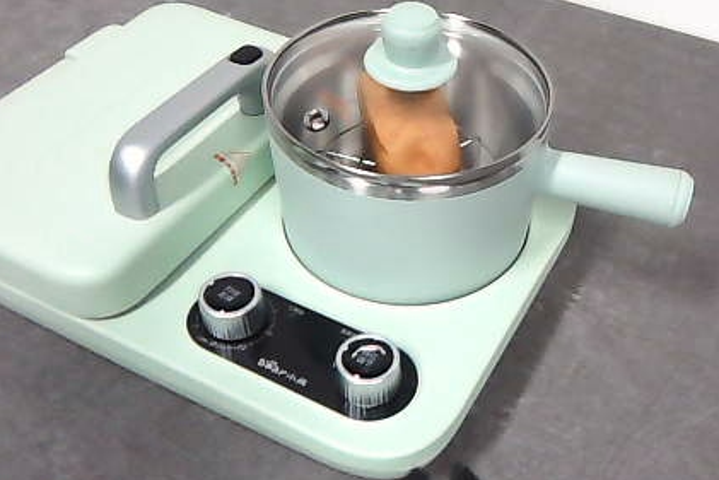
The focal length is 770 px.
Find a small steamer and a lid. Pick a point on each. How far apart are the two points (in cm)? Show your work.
Small steamer: at (407, 228), depth: about 38.8 cm
Lid: at (409, 72), depth: about 39.6 cm
Offset across the image: about 8.1 cm
Depth offset = 39.6 - 38.8 = 0.8 cm
Total distance = sqrt(offset across the image^2 + depth offset^2) = sqrt(8.1^2 + 0.8^2) = 8.1 cm
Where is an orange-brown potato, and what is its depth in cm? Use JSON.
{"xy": [409, 140], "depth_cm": 41.5}
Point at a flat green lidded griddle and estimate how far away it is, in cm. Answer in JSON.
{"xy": [31, 176], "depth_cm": 43.8}
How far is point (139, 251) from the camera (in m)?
0.410
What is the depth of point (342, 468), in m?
0.387
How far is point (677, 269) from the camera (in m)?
0.537
